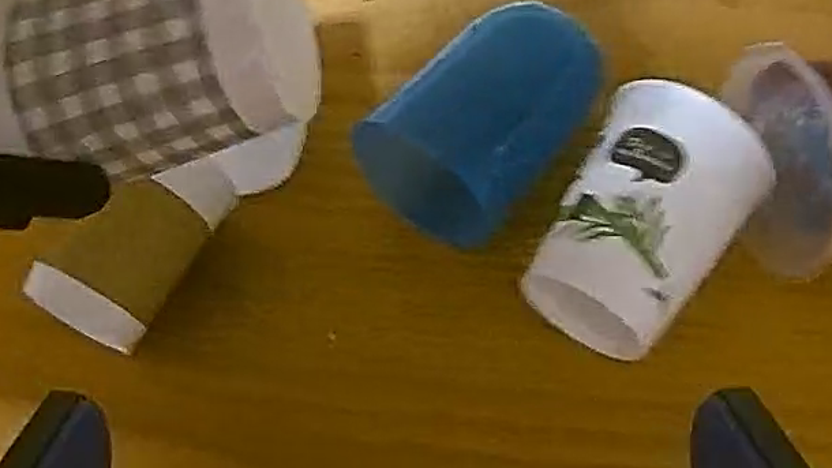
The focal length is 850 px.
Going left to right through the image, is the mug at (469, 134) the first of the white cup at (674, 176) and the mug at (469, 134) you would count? Yes.
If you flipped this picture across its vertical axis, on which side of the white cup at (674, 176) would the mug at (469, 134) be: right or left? Right.
